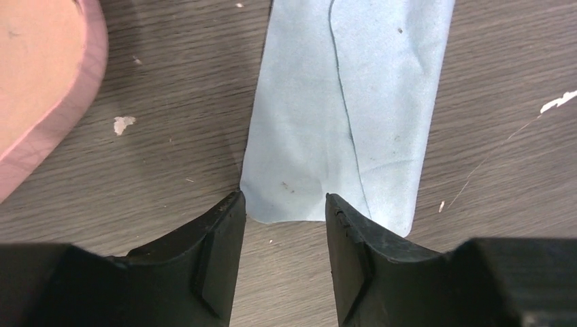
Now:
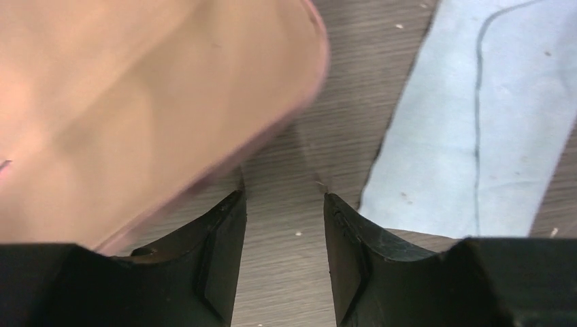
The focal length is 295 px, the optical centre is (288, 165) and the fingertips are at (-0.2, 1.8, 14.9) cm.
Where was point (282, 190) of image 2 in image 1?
[148, 191]
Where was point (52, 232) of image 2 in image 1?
out of view
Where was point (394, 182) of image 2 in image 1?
[270, 172]
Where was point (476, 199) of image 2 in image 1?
[360, 182]
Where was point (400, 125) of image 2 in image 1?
[264, 112]
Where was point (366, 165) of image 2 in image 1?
[237, 157]
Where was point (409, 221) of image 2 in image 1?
[296, 210]
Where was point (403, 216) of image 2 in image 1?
[289, 205]
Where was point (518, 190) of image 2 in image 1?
[397, 169]
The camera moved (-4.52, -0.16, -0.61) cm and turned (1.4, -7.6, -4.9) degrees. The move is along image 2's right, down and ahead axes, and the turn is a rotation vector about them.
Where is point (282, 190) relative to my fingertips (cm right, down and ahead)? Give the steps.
In image 1: (148, 191)
Lens distortion: small
Without the rotation = (148, 191) rotated by (-1.4, 7.6, 4.9) degrees = (191, 187)
Shift in x = 191 - 282 = -91 px
Pixels from centre = 191 - 288 = -97 px
Depth = (focal length * move right - pixels from centre * move ahead) / shift = (295 * (-4.52) - (-97) * (-0.61)) / (-91) = (-1333.4 - 59.17) / (-91) = -1392.57 / (-91) = 15.3 cm
Right of the camera = (x - centre x) * depth / focal length = (282 - 288) * 15.3 / 295 = -0.3 cm
Down from the camera = (y - centre y) * depth / focal length = (190 - 165) * 15.3 / 295 = 1.3 cm
From the fingertips = (right, down, depth) - fingertips = (-0.3, 1.3, 15.3) - (-0.2, 1.8, 14.9) = (-0.1, -0.5, 0.4) cm
Would closing now pinch that exact spot? maybe
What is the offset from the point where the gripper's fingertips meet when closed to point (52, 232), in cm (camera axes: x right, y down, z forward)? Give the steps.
In image 1: out of view, so can't triangulate
Depth ≈ 14.1 cm
Right of the camera ≈ -11.5 cm
Down from the camera ≈ 3.3 cm
From the fingertips = (right, down, depth) - fingertips = (-11.5, 3.3, 14.1) - (-0.2, 1.8, 14.9) = (-11.3, 1.5, -0.8) cm
Would closing now pinch that exact spot? no
